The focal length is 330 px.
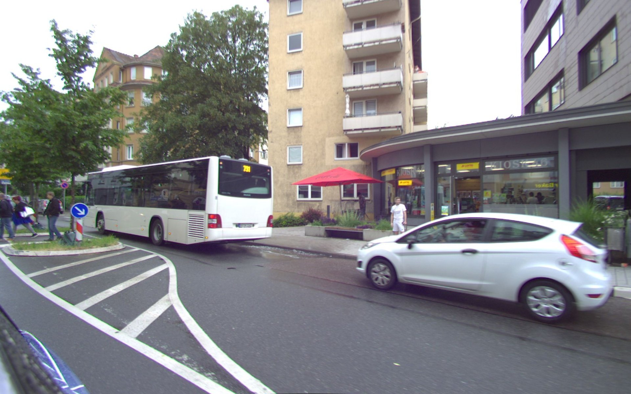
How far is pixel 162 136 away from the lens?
2524 cm

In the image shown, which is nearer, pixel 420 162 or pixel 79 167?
pixel 79 167

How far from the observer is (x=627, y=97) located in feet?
38.4

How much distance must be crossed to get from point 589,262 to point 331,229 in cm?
1103

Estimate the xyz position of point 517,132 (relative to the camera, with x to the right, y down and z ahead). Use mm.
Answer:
(8075, -2425, 12801)

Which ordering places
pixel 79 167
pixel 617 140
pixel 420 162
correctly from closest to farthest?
pixel 79 167 → pixel 617 140 → pixel 420 162

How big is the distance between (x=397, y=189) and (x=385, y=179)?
2.25 meters

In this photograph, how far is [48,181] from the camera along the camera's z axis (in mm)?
14218

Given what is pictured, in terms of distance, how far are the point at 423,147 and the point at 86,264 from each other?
13874mm

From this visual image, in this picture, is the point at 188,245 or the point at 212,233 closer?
the point at 212,233

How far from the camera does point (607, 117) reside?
10769 millimetres

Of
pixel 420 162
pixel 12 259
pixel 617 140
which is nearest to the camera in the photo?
pixel 12 259

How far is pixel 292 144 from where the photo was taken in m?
24.1

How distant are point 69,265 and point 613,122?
16.9 m

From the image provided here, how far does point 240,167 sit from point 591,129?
12.3 m

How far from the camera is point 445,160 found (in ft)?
49.2

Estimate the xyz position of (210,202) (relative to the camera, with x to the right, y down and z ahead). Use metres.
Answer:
(-2.90, 0.19, 9.48)

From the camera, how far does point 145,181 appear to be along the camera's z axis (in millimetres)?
14326

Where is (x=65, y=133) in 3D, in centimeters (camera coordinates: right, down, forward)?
(-690, -172, 924)

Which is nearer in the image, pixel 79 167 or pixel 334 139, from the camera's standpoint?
pixel 79 167

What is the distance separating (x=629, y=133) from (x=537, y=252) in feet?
34.1

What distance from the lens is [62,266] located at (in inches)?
291

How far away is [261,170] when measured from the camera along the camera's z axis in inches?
408
